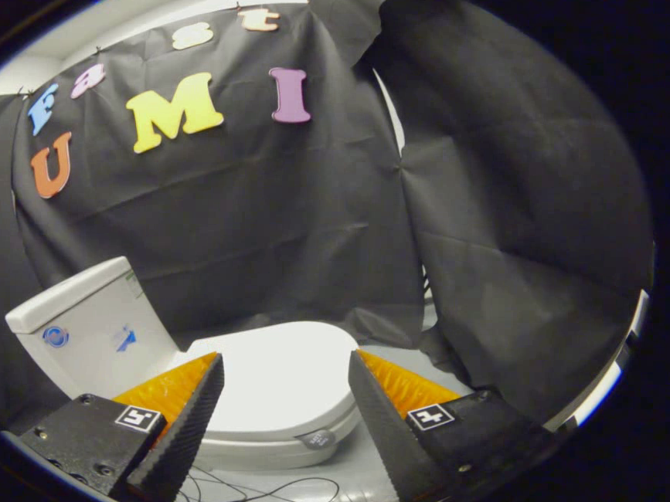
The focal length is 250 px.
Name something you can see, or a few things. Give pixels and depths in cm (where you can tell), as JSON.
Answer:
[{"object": "white tank", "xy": [92, 328], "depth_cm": 27.8}, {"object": "small dark round tag", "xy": [318, 439], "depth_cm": 26.9}, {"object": "pale floor", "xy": [355, 467]}]

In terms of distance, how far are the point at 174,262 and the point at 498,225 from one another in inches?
47.48

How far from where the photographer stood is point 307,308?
1.177m

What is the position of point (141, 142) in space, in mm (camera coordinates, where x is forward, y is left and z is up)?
(671, 735, 519)

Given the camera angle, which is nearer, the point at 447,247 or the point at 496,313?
the point at 496,313

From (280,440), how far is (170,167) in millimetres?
1046

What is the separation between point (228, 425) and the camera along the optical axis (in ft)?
0.859

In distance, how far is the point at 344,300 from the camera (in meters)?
1.189

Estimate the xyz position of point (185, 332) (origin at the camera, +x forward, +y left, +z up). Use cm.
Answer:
(105.5, 75.5, -49.0)

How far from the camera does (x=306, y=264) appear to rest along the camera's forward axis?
3.667 feet

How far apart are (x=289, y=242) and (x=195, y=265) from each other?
43.5 cm

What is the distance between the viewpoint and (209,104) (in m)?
0.711

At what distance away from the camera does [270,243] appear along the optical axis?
3.395 feet

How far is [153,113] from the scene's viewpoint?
63.8cm

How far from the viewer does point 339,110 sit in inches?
33.82

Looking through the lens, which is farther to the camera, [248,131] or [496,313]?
[248,131]

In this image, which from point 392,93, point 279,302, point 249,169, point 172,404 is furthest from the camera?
point 279,302

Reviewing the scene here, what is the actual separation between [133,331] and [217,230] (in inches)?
24.44
